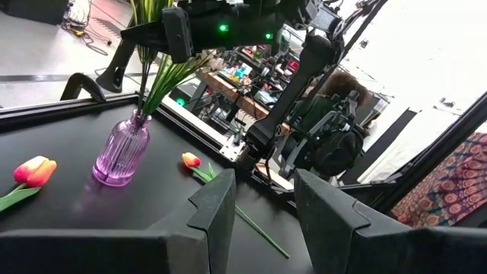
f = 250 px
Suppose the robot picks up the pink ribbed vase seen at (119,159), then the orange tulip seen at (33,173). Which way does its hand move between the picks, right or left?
left

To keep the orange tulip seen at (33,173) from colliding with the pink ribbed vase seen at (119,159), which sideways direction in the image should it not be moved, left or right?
right

